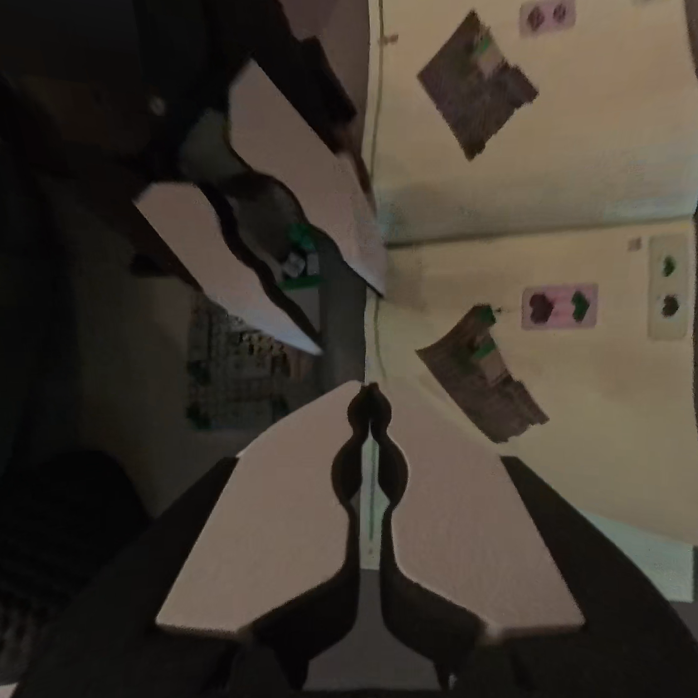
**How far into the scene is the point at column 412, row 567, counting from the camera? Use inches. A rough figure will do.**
Roughly 3 in.

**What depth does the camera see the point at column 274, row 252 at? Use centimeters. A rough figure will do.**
Roughly 32 cm.

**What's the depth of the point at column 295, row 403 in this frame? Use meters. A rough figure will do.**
Roughly 0.29 m.

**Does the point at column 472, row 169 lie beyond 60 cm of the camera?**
Nope.

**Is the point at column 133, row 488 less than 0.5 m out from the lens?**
Yep.

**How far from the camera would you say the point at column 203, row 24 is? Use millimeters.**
Roughly 170 mm.

